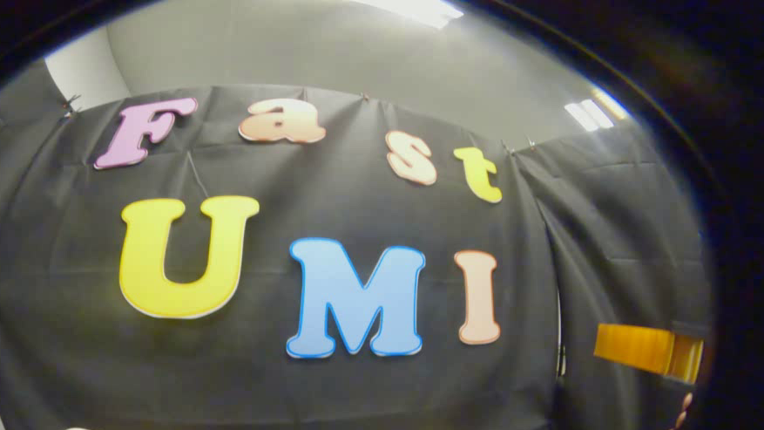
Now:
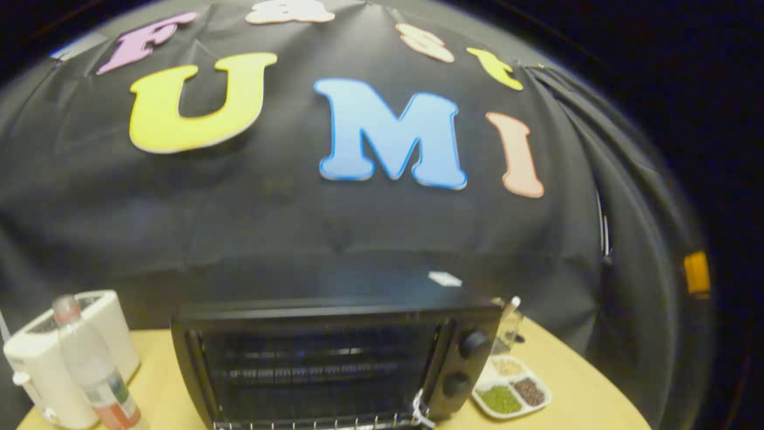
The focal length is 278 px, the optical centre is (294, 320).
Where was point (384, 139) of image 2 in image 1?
[348, 312]
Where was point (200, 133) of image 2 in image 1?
[182, 302]
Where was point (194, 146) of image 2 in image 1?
[176, 316]
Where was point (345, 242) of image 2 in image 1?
[304, 410]
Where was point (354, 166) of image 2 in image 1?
[318, 344]
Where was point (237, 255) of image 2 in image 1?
[211, 416]
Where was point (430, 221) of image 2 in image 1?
[383, 387]
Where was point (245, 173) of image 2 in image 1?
[221, 347]
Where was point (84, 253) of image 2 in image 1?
[76, 384]
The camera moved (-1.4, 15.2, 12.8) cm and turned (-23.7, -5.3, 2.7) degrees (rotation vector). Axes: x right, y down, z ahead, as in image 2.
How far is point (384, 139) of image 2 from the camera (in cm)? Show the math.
Same point in image 1: (348, 312)
Lens distortion: too large to triangulate
Estimated depth ≈ 44.3 cm
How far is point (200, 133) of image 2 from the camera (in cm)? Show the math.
Same point in image 1: (182, 302)
Lens distortion: too large to triangulate
Estimated depth ≈ 41.8 cm
